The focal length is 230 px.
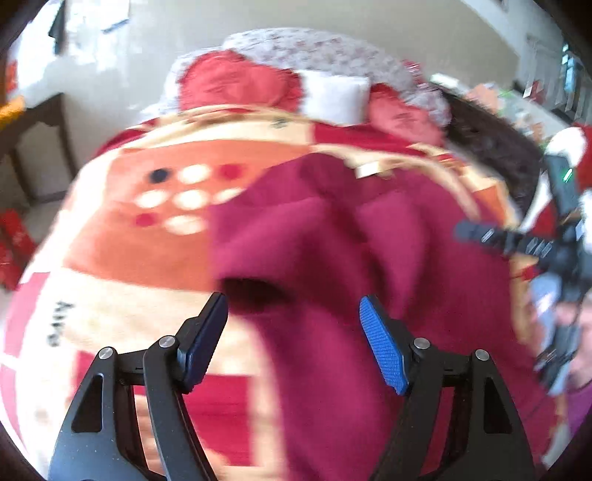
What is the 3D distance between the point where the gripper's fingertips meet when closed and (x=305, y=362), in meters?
0.068

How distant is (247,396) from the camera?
0.502ft

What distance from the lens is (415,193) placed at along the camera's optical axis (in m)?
0.289

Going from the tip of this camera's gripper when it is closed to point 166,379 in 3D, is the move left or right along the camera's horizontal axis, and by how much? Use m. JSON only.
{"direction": "left", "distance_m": 0.039}

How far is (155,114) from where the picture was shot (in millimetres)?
722

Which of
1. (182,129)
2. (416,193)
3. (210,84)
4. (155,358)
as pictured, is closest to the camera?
(155,358)

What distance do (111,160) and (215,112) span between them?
0.241 metres

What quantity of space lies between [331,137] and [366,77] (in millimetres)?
644

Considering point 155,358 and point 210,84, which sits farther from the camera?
point 210,84

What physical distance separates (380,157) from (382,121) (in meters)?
0.540

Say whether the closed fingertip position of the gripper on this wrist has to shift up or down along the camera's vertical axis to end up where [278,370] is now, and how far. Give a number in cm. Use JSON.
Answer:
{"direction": "down", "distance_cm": 6.8}

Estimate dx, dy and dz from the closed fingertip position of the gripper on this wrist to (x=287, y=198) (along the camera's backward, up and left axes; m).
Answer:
(-0.120, 0.084, 0.006)

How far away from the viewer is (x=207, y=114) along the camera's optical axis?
0.415m

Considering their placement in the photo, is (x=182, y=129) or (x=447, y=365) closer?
(x=447, y=365)

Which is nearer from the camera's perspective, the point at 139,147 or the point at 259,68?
the point at 139,147

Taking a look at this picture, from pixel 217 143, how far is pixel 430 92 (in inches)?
44.66

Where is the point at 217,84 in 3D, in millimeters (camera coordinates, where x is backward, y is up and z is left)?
(-595, 524, 249)

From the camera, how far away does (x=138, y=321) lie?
17.2 centimetres

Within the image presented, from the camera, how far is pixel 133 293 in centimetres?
18.7

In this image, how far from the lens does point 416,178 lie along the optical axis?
0.310 meters

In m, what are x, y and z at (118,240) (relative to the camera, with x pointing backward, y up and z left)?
(-0.217, 0.002, 0.209)

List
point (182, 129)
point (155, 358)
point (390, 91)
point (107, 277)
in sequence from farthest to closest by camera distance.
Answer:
point (390, 91) → point (182, 129) → point (107, 277) → point (155, 358)

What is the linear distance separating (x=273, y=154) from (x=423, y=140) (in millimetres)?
734

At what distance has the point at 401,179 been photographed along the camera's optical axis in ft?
0.994

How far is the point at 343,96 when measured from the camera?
0.686 metres

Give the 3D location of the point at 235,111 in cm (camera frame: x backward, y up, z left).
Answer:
(-40.9, 27.2, 11.8)

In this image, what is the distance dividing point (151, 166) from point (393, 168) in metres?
0.390
